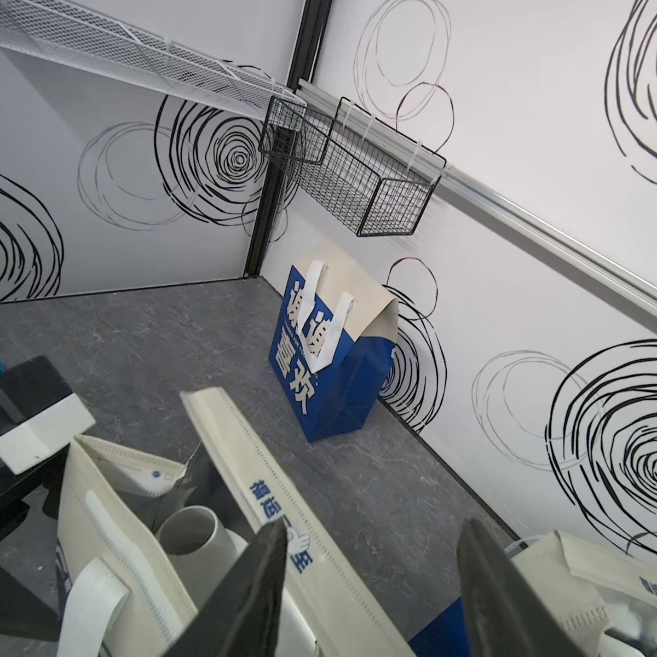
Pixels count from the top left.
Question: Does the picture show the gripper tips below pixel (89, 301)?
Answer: Yes

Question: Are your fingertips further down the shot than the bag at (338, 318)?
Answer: Yes

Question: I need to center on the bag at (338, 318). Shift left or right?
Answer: Left

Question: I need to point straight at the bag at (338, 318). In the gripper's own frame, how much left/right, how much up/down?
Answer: Left 2.2 in, down 5.5 in

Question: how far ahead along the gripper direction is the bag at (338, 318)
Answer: Around 16.6 in

